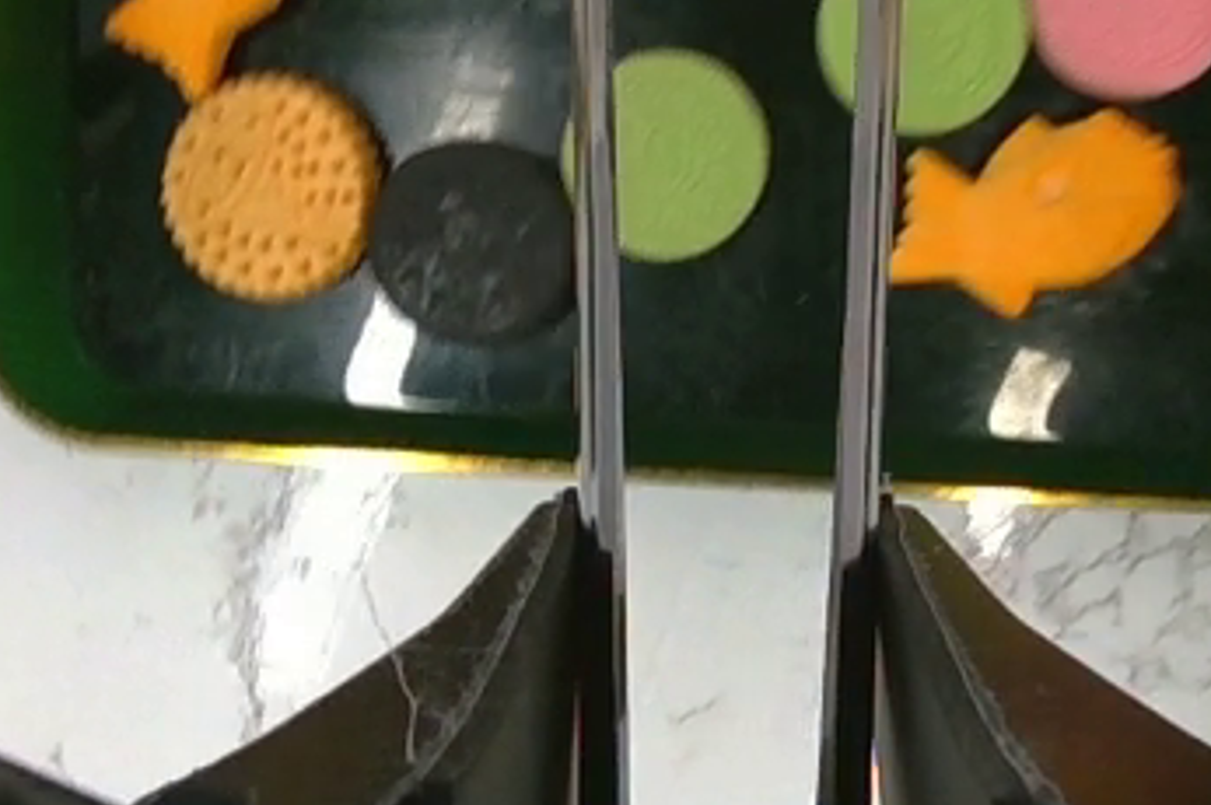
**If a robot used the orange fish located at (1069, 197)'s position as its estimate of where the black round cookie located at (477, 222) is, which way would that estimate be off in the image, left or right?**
Right.

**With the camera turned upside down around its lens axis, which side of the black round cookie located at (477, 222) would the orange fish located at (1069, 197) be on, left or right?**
Left.

